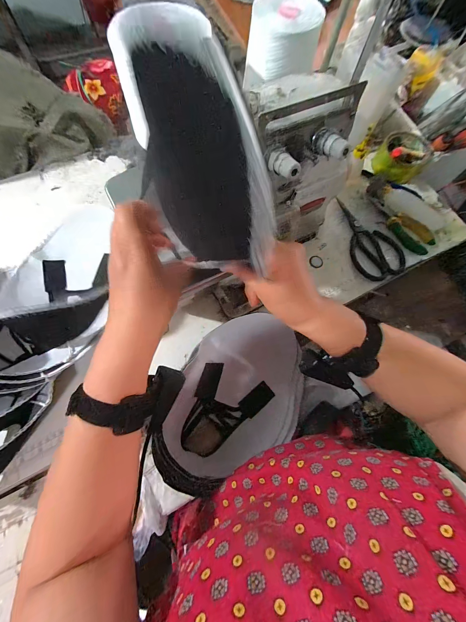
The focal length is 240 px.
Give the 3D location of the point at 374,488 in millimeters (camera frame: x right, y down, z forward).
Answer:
(112, 140, 191)

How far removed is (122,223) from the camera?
225mm

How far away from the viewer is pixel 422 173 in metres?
0.49

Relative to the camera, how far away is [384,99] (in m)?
0.44

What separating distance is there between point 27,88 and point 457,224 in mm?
830

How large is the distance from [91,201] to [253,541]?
1.883 ft

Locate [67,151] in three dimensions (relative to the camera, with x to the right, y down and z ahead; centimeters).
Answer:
(-33.7, -32.6, 49.2)

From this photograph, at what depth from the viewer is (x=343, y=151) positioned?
261mm

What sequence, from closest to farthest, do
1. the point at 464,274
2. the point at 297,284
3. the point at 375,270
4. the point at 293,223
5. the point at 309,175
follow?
the point at 297,284 < the point at 309,175 < the point at 293,223 < the point at 375,270 < the point at 464,274

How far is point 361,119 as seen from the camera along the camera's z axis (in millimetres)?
464

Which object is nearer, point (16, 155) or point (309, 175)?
point (309, 175)

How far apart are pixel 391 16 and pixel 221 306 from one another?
90.1 centimetres

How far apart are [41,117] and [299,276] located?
1.827ft

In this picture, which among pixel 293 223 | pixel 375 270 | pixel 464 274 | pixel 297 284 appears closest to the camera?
pixel 297 284

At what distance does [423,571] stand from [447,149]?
635 millimetres

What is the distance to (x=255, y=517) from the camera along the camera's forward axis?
0.697 feet

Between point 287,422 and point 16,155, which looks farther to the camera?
point 16,155

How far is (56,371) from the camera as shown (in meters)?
0.34

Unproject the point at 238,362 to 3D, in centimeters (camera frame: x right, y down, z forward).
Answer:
(0.8, 8.0, 37.2)

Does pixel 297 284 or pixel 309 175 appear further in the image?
pixel 309 175

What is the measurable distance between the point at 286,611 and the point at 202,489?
165 millimetres

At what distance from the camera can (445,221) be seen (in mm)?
479

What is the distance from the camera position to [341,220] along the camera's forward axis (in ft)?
1.55
